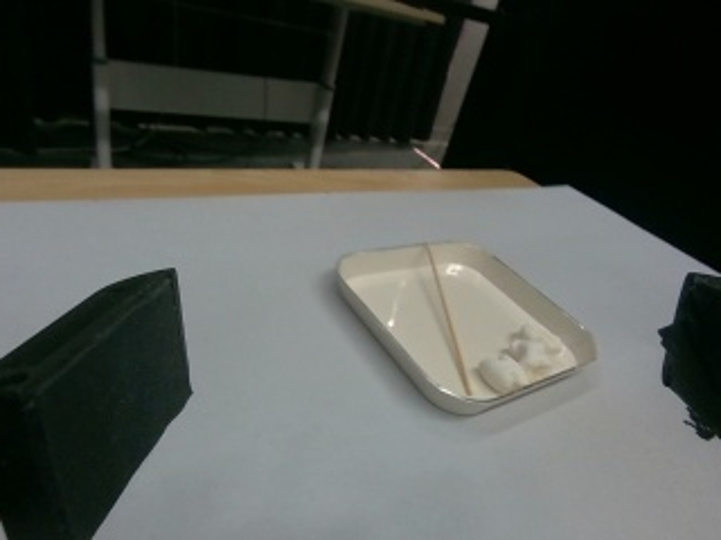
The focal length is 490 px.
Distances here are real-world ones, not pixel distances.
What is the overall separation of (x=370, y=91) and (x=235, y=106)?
781 millimetres

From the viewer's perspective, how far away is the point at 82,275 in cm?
29.9

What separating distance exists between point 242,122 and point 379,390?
2091mm

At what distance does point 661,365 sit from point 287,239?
0.998ft

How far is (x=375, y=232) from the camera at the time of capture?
0.435 m

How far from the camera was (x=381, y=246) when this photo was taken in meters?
0.417

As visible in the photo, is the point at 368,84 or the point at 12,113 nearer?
the point at 12,113

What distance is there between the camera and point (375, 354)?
300 mm

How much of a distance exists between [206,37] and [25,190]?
145.4 cm

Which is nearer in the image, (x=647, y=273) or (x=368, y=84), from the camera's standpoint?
(x=647, y=273)

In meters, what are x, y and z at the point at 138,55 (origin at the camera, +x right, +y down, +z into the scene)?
(-0.712, -0.692, 1.592)

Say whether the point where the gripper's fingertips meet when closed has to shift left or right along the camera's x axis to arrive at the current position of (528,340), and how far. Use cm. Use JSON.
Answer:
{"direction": "right", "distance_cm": 10.4}

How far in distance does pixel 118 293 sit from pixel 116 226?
0.309m

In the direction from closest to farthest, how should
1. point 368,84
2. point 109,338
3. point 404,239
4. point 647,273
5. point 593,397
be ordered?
1. point 109,338
2. point 593,397
3. point 404,239
4. point 647,273
5. point 368,84

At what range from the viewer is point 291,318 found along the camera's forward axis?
311 mm

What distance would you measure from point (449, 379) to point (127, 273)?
0.689ft

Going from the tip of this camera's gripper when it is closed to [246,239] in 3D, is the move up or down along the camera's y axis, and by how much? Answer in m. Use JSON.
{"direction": "up", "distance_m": 0.031}

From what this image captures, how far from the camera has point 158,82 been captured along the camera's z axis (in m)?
1.620

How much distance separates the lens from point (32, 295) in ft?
0.906

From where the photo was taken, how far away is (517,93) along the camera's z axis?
1.307 metres

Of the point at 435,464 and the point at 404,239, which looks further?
the point at 404,239

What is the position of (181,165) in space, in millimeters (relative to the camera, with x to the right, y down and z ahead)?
(-664, -389, 1840)

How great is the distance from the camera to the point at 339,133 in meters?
2.396

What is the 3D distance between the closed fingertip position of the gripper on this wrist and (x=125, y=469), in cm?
6.7

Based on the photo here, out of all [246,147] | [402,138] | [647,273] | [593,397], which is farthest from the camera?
[402,138]

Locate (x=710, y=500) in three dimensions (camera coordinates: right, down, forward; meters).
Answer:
(0.194, 0.128, 0.261)

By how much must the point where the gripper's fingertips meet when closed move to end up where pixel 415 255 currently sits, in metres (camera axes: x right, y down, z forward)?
(0.031, -0.019, 0.278)
